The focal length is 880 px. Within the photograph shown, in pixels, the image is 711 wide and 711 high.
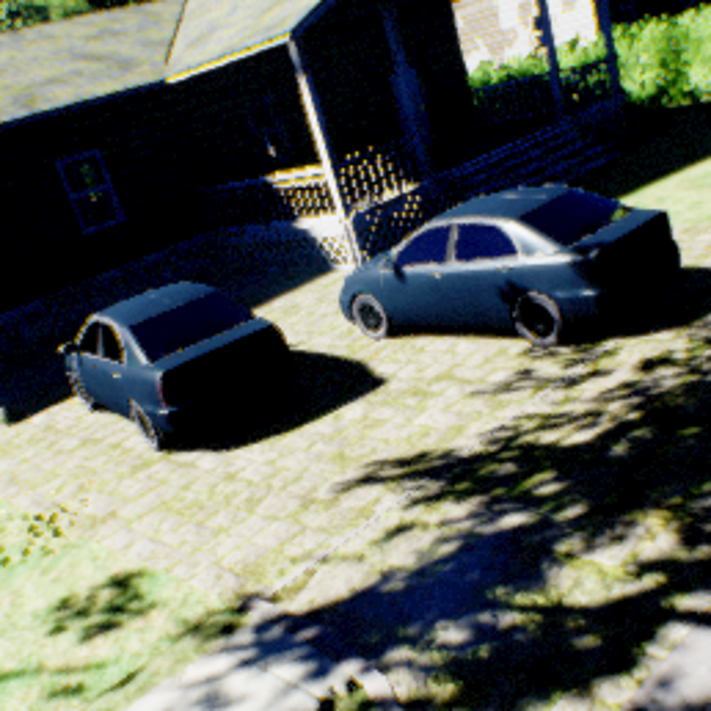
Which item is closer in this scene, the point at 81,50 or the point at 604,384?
the point at 604,384

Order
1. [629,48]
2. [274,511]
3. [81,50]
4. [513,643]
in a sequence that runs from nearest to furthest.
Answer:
1. [513,643]
2. [274,511]
3. [81,50]
4. [629,48]

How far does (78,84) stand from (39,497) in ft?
36.0

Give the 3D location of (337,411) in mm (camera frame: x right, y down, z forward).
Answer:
(-201, 710, 10571)

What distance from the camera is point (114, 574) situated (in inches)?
323

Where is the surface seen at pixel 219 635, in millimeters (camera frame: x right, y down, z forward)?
(-1024, 2132, 6566)

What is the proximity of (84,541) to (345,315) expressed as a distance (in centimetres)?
555

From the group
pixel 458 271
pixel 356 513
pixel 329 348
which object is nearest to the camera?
pixel 356 513

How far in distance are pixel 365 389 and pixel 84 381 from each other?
4.47 meters

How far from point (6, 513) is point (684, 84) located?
22.9 meters

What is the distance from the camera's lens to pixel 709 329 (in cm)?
958

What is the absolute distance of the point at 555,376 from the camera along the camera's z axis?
382 inches

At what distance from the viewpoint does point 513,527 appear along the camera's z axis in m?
6.84

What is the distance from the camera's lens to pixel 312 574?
7.17 m

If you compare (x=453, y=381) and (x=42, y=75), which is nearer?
(x=453, y=381)

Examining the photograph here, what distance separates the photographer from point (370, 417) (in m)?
10.1

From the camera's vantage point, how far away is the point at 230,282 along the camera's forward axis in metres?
20.3

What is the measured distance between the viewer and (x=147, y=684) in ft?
20.4

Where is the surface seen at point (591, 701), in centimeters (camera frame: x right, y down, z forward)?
(136, 200, 491)

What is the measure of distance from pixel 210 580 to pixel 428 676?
271 cm

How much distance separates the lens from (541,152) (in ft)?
66.3

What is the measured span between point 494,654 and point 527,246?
5890 mm

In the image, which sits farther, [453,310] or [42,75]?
[42,75]
